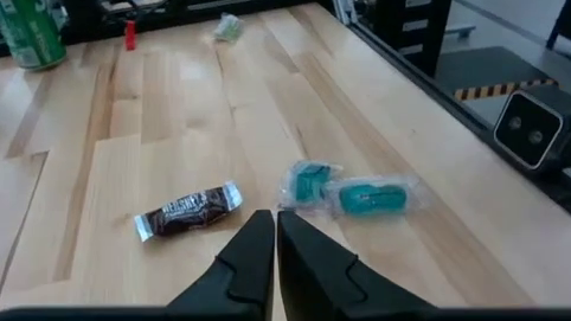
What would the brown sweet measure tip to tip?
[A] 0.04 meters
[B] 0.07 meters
[B]
